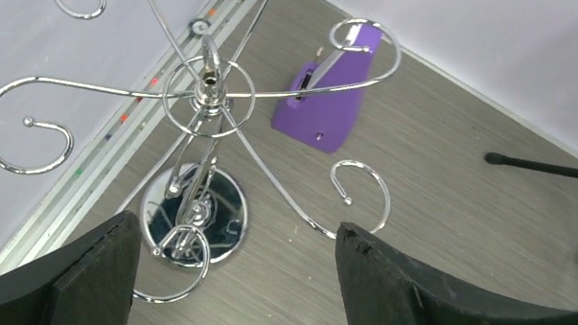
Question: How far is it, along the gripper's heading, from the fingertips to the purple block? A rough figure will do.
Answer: 341 mm

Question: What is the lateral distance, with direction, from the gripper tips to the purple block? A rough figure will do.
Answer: Right: 99 mm

